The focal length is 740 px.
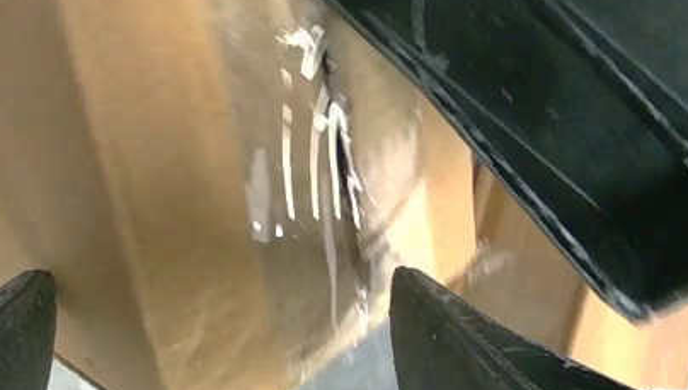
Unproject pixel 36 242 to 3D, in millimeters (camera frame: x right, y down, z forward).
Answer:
(-61, 10, 139)

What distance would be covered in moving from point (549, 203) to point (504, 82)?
0.069ft

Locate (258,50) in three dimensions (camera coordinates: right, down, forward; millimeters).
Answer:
(-15, -24, 122)

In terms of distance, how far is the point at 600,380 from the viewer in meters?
0.096

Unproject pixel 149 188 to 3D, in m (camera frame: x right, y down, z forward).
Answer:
(-0.031, -0.001, 0.115)

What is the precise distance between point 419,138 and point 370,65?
0.023 meters

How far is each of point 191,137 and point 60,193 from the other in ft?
0.089

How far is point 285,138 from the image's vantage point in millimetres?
132

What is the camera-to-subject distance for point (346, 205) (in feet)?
0.486

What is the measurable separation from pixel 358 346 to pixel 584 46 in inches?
10.64

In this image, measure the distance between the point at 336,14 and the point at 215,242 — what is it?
0.046 m

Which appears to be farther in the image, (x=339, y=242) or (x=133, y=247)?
(x=339, y=242)

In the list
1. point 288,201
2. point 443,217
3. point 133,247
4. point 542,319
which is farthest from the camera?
point 542,319

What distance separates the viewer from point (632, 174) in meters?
0.128

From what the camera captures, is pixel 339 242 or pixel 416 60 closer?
pixel 416 60

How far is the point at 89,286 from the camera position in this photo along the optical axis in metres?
0.129

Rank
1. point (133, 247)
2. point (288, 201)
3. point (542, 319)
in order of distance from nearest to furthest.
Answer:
point (133, 247)
point (288, 201)
point (542, 319)

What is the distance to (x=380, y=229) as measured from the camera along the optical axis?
0.515 ft

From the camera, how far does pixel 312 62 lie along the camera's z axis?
0.133 m

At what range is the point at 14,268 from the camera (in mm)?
153

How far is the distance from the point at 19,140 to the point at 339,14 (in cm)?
6.2

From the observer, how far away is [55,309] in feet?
0.448

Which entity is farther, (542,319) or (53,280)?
(542,319)
